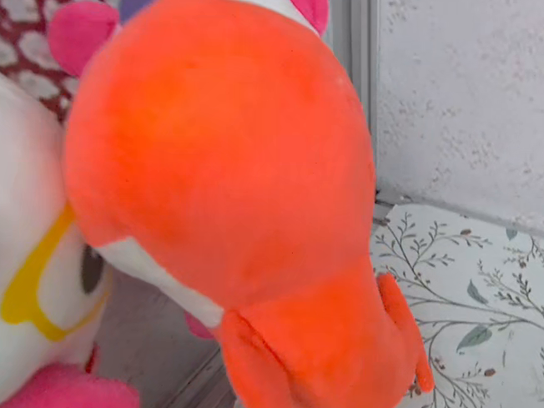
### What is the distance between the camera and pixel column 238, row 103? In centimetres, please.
It's about 18.4 centimetres away.

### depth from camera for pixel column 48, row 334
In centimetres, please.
20.6 centimetres from the camera.

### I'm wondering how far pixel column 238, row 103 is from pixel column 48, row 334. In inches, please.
Straight line: 3.7 inches.

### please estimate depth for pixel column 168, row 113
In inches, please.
Roughly 6.9 inches from the viewpoint.

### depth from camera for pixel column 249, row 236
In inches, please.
Estimated at 7.4 inches.

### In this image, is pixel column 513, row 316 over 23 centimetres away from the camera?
Yes.

